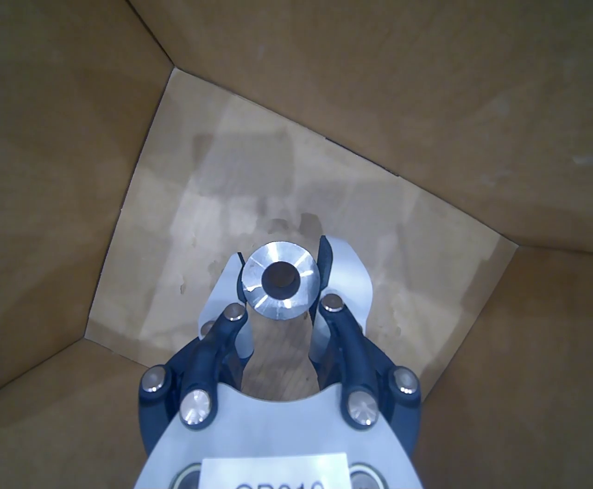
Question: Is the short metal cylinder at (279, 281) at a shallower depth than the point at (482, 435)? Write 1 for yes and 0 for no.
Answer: 1

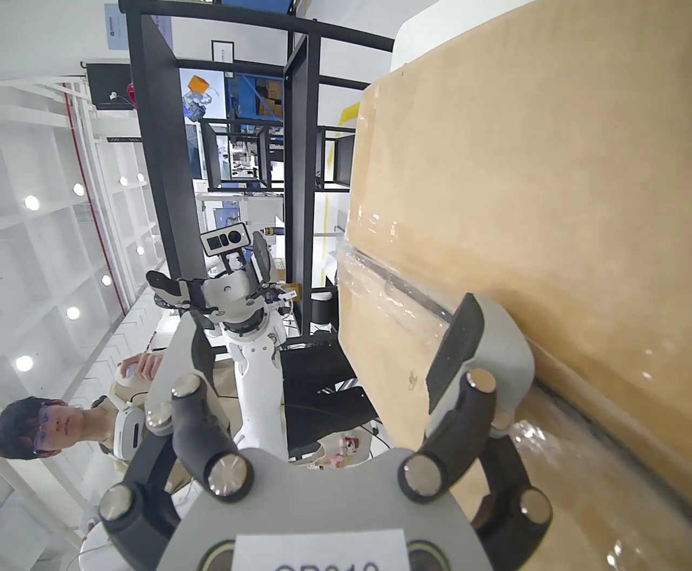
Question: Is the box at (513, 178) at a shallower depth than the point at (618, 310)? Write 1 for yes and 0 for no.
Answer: 0

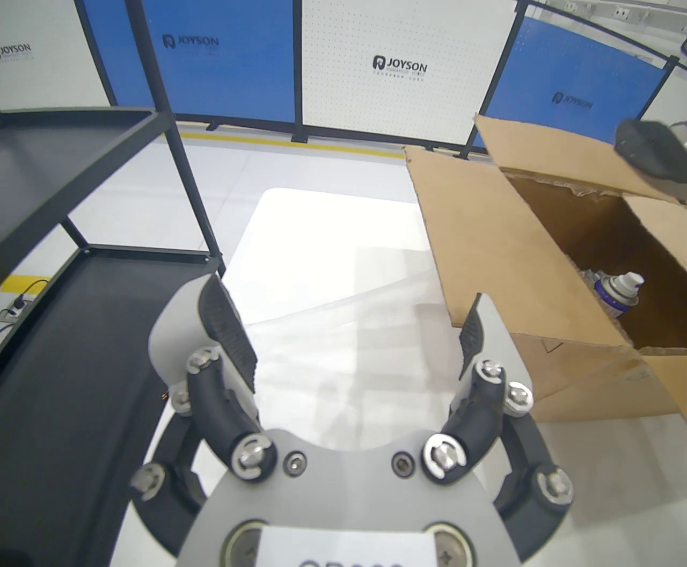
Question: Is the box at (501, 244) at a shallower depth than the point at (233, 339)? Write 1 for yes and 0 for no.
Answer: 0

